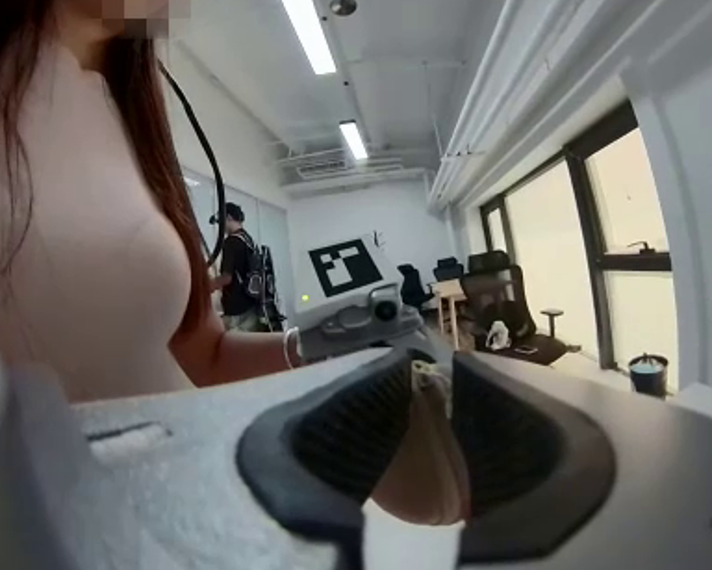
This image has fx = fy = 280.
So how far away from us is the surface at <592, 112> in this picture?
0.93 m
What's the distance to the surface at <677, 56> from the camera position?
0.31 m
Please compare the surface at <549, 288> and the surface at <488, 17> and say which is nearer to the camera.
The surface at <488, 17>
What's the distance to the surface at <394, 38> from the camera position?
2.10 m
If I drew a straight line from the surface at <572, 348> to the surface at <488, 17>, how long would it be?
2.93 m
